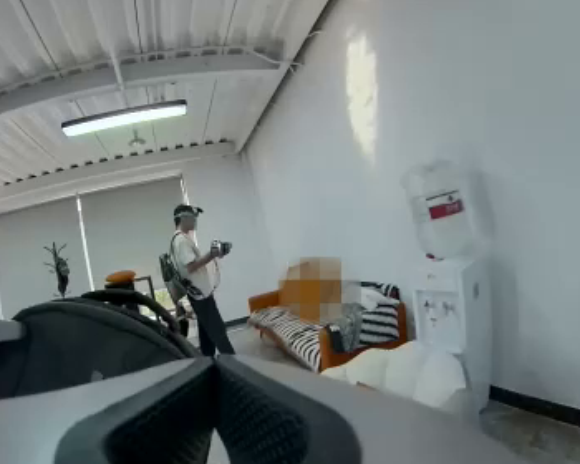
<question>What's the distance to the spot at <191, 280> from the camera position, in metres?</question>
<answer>Somewhere near 1.945 m.</answer>
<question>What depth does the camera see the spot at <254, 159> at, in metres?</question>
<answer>Maybe 3.644 m.</answer>
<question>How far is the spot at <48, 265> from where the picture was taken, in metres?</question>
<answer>The spot at <48, 265> sits about 2.448 m away.</answer>
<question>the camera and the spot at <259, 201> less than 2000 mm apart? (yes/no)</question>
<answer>no</answer>
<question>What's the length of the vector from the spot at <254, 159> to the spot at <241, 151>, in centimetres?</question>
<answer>Best guess: 43.2 cm.</answer>
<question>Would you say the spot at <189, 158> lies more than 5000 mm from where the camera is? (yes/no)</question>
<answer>no</answer>
